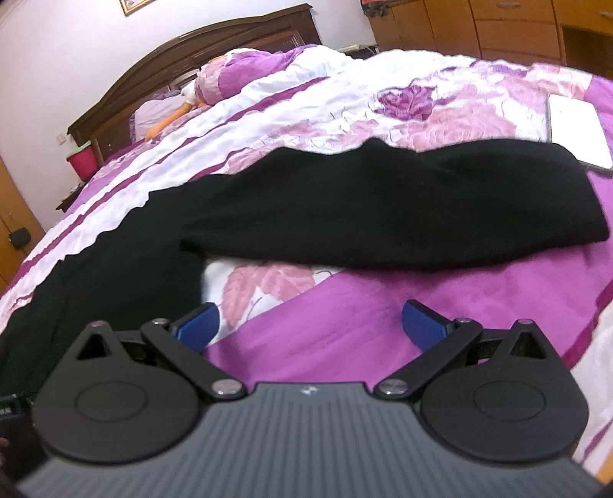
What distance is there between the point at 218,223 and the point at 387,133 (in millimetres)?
203

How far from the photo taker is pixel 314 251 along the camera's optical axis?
0.170 meters

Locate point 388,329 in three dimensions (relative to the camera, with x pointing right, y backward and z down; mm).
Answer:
(38, -130, 45)

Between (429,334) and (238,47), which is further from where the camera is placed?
(238,47)

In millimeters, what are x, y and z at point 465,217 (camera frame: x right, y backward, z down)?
(89, -146, -11)

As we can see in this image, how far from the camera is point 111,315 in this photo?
19.3 cm

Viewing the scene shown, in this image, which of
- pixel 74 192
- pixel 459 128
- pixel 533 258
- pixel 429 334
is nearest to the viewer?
pixel 429 334

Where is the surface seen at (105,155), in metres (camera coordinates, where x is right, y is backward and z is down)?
(-1.581, -1.718, -0.625)

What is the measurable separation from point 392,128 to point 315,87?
0.950ft

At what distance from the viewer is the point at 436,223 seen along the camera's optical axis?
151 millimetres

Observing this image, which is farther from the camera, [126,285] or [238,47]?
[238,47]

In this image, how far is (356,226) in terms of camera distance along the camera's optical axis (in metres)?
0.174

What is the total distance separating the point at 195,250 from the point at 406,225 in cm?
15.0

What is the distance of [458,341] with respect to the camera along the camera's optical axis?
7.1 cm

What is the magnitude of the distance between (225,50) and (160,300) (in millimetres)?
2176

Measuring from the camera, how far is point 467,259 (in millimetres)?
134

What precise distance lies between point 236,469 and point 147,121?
2.140m

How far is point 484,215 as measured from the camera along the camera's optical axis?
14.2 cm

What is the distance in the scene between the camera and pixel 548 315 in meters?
0.101

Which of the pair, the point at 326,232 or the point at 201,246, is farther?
the point at 201,246

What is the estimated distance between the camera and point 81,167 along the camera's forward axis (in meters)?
1.622

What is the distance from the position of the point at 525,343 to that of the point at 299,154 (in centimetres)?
23.5

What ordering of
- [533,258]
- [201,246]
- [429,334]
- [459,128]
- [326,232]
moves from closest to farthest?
[429,334], [533,258], [326,232], [201,246], [459,128]
